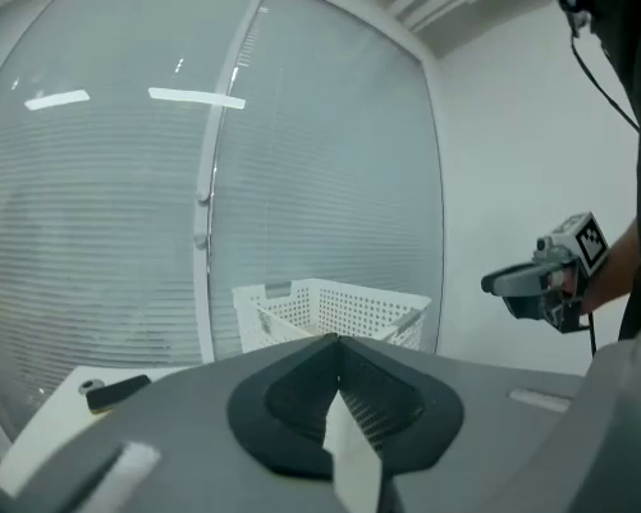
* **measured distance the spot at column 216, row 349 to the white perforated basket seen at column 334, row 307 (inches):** 13.8
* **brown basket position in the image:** brown basket not found
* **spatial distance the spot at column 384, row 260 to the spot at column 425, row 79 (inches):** 54.1
